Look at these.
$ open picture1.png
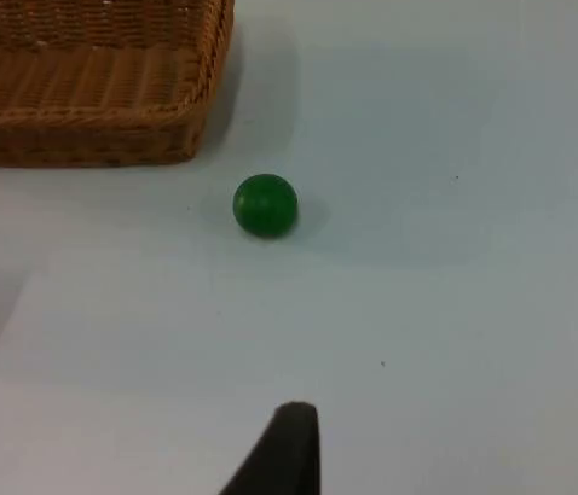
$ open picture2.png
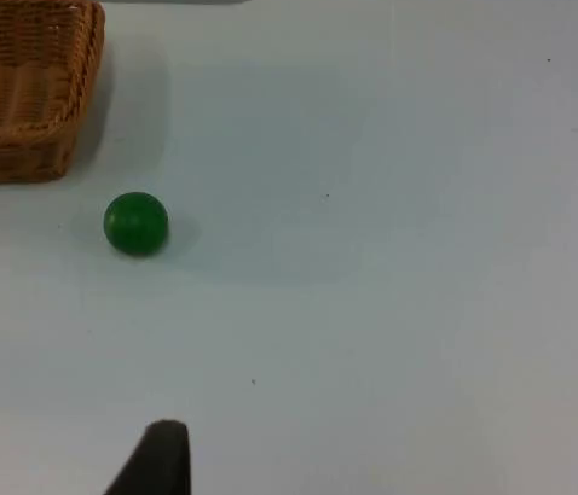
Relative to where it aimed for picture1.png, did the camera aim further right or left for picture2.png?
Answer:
Right
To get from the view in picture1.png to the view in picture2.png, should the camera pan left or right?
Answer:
Right
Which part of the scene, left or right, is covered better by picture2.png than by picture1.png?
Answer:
Right
